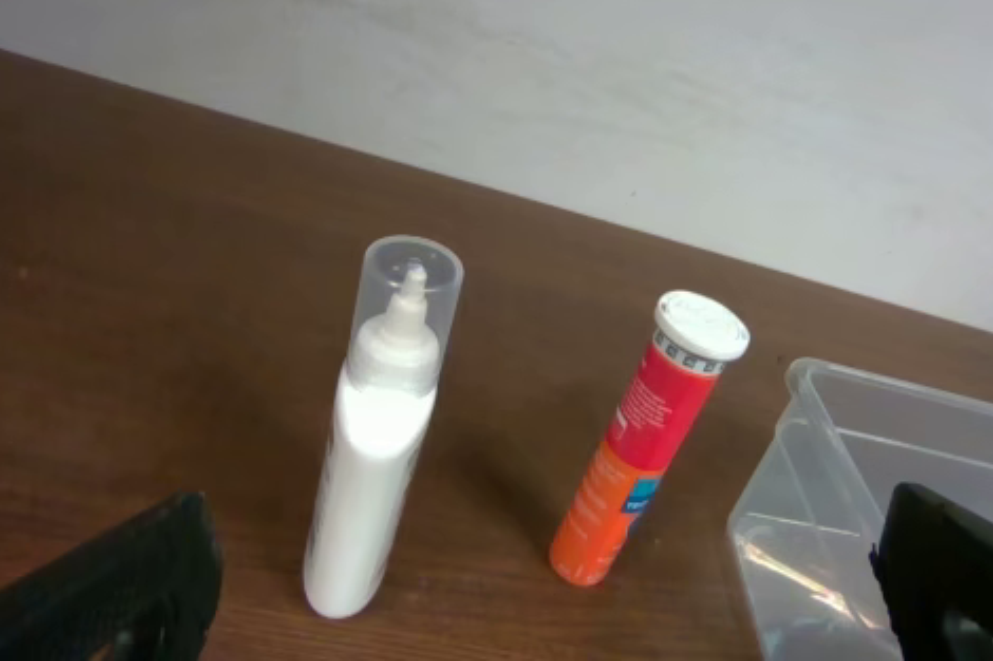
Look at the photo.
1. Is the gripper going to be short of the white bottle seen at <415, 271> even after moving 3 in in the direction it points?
yep
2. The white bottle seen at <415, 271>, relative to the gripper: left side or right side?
left
